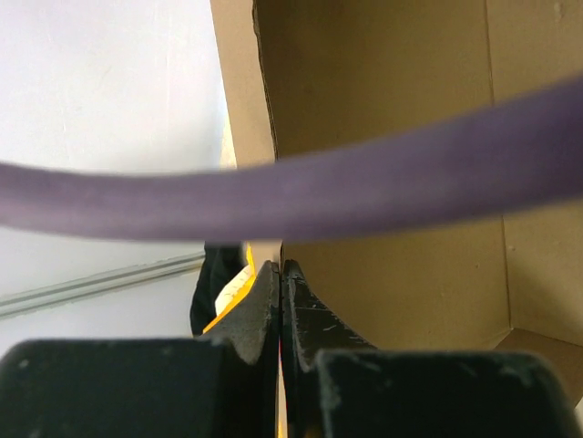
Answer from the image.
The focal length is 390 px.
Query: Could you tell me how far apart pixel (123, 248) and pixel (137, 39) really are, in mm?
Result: Approximately 412 mm
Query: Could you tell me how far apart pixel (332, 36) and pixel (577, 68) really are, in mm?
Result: Approximately 131 mm
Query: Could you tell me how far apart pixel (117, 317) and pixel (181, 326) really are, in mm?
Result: Approximately 124 mm
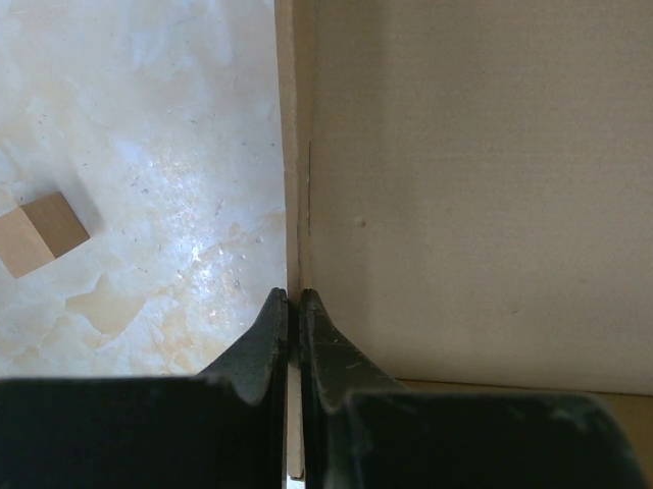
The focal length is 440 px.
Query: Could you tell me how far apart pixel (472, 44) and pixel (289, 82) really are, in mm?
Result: Approximately 66 mm
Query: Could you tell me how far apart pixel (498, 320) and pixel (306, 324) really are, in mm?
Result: Approximately 115 mm
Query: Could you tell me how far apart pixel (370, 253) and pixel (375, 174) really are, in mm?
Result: Approximately 33 mm
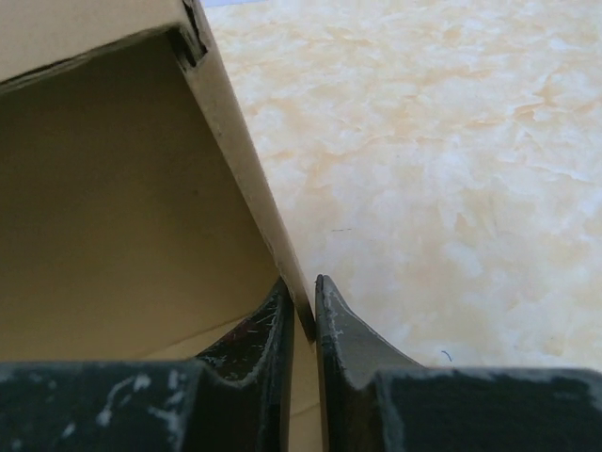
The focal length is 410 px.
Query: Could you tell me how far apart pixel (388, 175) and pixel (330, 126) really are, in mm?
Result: Approximately 63 mm
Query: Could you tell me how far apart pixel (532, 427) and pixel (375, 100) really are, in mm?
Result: Approximately 304 mm
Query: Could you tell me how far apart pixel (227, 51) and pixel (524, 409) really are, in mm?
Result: Approximately 395 mm
